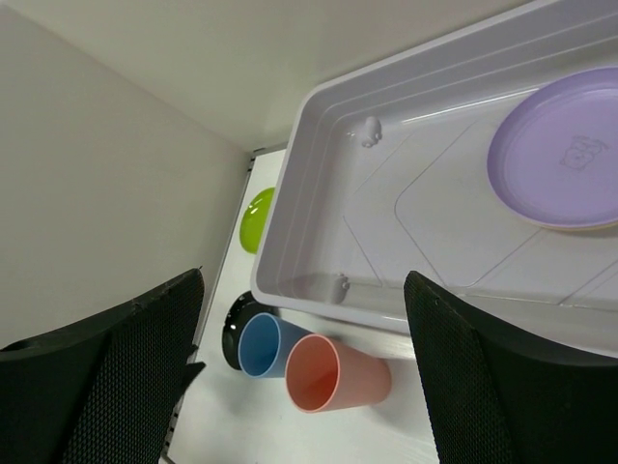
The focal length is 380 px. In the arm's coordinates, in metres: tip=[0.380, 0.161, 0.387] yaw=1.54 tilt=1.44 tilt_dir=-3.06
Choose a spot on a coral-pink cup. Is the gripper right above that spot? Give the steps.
Coral-pink cup: at (316, 384)
Spot straight below the gripper: (553, 383)
Gap right in the picture ≈ -0.250 m
Gap up in the picture ≈ 0.013 m
Picture right, in the arm's axes = (cos(yaw), sin(yaw)) = (cos(1.54), sin(1.54)) = (0.031, 1.000)
Picture up, in the arm's axes = (-sin(yaw), cos(yaw)) = (-1.000, 0.031)
Move = gap right × picture right + gap up × picture up = -0.250 × (0.031, 1.000) + 0.013 × (-1.000, 0.031) = (-0.021, -0.250) m
Goal = tip + move = (0.380, 0.161) + (-0.021, -0.250) = (0.359, -0.089) m
Length of the move = √((-0.021)² + (-0.250)²) = 0.251 m
Lined up (within 0.02 m)? 0.251 ≥ 0.02, so no
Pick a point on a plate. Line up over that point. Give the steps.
Plate: at (552, 159)
Spot straight below the gripper: (553, 383)
Gap right in the picture ≈ 0.071 m
Gap up in the picture ≈ 0.239 m
Picture right, in the arm's axes = (cos(yaw), sin(yaw)) = (cos(1.54), sin(1.54)) = (0.031, 1.000)
Picture up, in the arm's axes = (-sin(yaw), cos(yaw)) = (-1.000, 0.031)
Move = gap right × picture right + gap up × picture up = 0.071 × (0.031, 1.000) + 0.239 × (-1.000, 0.031) = (-0.237, 0.078) m
Goal = tip + move = (0.380, 0.161) + (-0.237, 0.078) = (0.143, 0.239) m
Length of the move = √((-0.237)² + 0.078²) = 0.250 m
Lined up already (within 0.02 m)? 0.250 ≥ 0.02, so no
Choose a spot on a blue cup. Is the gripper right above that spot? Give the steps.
Blue cup: at (268, 337)
Spot straight below the gripper: (553, 383)
Gap right in the picture ≈ -0.337 m
Gap up in the picture ≈ 0.085 m
Picture right, in the arm's axes = (cos(yaw), sin(yaw)) = (cos(1.54), sin(1.54)) = (0.031, 1.000)
Picture up, in the arm's axes = (-sin(yaw), cos(yaw)) = (-1.000, 0.031)
Move = gap right × picture right + gap up × picture up = -0.337 × (0.031, 1.000) + 0.085 × (-1.000, 0.031) = (-0.095, -0.334) m
Goal = tip + move = (0.380, 0.161) + (-0.095, -0.334) = (0.285, -0.173) m
Length of the move = √((-0.095)² + (-0.334)²) = 0.347 m
Lined up (within 0.02 m)? 0.347 ≥ 0.02, so no
